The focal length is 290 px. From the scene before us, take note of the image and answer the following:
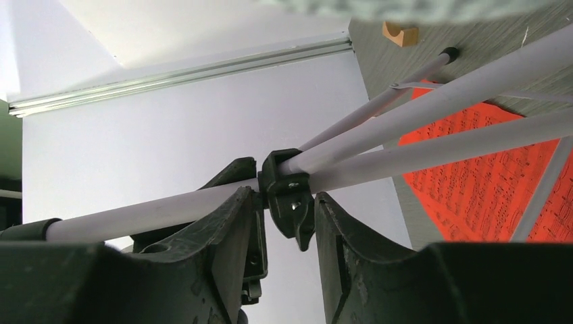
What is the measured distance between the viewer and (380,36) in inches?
23.02

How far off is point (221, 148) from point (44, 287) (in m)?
0.760

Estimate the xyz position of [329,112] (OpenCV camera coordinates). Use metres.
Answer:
(0.112, -0.137, 0.796)

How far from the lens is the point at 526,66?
0.373 ft

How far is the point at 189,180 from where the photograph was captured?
75.9 cm

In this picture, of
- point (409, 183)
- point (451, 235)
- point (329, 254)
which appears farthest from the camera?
point (409, 183)

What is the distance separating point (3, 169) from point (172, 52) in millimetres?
1964

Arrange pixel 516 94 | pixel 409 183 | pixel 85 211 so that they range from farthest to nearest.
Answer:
pixel 85 211 → pixel 409 183 → pixel 516 94

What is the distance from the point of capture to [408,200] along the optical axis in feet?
2.028

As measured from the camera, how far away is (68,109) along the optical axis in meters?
0.800

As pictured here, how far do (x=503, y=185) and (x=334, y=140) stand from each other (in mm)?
298

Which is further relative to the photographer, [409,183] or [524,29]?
[409,183]

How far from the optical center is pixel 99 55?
0.693m

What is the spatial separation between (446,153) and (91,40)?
0.754 metres

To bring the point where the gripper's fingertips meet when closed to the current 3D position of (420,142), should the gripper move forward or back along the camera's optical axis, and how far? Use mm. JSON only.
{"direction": "forward", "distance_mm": 46}

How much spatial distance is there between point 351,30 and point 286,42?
0.171 meters

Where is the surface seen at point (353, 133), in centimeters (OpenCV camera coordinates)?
(3.3, -1.5, 14.9)

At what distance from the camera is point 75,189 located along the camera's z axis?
0.754 metres

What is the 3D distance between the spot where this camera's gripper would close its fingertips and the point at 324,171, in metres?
0.044

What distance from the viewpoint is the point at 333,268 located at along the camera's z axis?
0.088 m

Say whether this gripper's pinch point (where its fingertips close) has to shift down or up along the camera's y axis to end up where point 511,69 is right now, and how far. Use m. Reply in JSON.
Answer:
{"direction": "up", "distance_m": 0.054}

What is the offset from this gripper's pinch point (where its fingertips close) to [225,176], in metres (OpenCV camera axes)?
(-0.038, -0.008, 0.041)

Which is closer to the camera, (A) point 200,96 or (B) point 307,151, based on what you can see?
(B) point 307,151

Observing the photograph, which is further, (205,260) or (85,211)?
(85,211)

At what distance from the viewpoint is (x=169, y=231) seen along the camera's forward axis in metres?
0.225

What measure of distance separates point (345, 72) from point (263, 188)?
0.721m

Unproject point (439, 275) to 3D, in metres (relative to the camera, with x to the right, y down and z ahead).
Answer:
(0.018, 0.013, 0.034)
